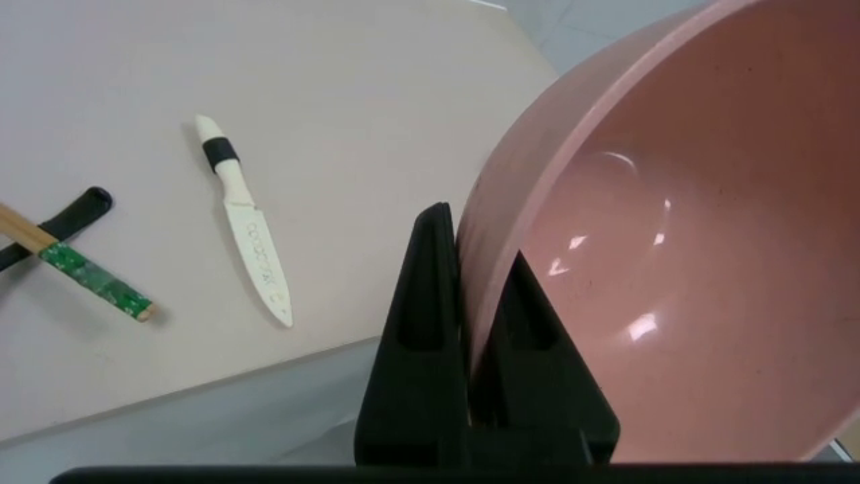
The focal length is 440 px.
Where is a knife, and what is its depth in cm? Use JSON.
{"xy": [251, 235], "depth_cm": 34.1}
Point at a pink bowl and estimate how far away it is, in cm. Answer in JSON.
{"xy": [667, 187], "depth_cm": 15.8}
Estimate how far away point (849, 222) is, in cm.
13.4
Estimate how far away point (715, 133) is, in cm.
14.1
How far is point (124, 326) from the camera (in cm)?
27.4
